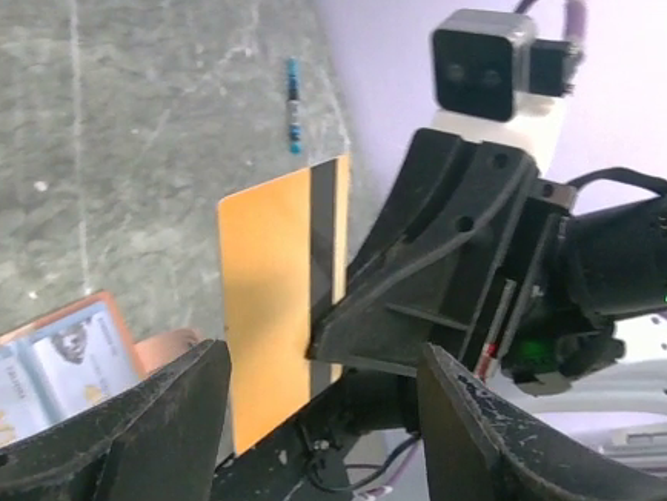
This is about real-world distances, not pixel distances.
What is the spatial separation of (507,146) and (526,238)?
0.041 meters

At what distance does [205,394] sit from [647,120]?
2.315 feet

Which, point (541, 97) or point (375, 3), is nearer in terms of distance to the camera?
point (541, 97)

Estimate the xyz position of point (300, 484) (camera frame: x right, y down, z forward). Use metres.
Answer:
(-0.028, 0.202, 0.509)

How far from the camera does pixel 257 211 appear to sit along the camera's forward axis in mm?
157

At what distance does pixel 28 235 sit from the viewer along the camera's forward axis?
0.353 meters

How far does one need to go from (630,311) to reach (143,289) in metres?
0.306

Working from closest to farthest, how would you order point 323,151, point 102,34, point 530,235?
point 530,235 → point 102,34 → point 323,151

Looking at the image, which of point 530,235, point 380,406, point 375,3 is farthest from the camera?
point 375,3

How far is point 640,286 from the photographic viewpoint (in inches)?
11.50

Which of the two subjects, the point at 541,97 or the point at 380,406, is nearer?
the point at 541,97

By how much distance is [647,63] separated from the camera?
2.234 feet

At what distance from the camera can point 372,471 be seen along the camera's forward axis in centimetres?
62.1

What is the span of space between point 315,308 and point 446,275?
0.247 ft

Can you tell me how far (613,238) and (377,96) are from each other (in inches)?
22.58

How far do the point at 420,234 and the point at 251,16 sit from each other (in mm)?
465

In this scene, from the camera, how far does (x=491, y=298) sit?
0.249 metres

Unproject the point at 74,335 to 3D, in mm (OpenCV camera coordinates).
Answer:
(-151, 50, 350)

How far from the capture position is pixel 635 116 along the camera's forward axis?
697mm

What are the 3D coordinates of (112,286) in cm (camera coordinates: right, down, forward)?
(-14.5, 2.4, 39.7)

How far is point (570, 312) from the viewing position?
0.338 meters

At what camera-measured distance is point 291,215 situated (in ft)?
0.551

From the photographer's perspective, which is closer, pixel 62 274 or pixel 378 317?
pixel 378 317
